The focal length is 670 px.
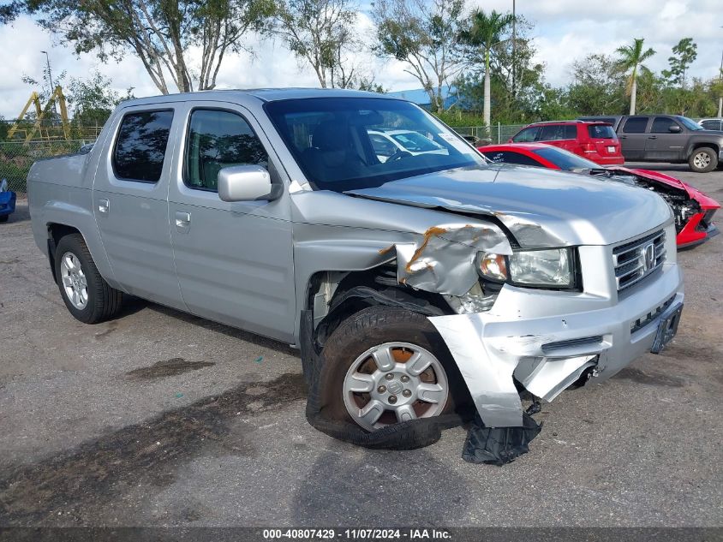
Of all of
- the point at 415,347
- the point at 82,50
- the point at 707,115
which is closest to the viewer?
the point at 415,347

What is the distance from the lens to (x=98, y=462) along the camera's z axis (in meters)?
3.45

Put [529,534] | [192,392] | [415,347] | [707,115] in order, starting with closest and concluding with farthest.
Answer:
[529,534], [415,347], [192,392], [707,115]

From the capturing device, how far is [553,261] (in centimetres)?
307

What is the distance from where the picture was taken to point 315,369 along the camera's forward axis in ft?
11.5

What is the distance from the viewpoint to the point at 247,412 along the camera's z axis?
398cm

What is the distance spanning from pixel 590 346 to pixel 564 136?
14.7 meters

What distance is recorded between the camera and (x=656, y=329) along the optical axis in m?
3.36

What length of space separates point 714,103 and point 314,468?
71.4 m

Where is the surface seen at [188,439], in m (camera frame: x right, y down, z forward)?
(-0.95, 0.93, 3.66)

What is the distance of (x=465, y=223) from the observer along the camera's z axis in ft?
10.00

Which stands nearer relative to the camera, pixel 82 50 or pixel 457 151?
pixel 457 151

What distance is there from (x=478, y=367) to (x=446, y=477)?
0.60 meters

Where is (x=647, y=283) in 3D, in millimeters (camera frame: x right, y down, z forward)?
(1504, 68, 3515)

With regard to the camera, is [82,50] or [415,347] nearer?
[415,347]

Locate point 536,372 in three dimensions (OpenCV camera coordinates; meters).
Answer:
(0.78, 0.45, 2.96)

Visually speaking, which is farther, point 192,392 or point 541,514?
point 192,392

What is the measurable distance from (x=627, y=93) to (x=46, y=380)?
172ft

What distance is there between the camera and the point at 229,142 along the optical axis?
419 centimetres

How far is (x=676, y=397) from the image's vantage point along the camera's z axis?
3943 millimetres

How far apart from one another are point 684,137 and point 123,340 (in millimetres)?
18375

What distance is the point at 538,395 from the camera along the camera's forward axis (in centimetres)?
297

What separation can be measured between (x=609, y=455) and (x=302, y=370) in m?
1.80
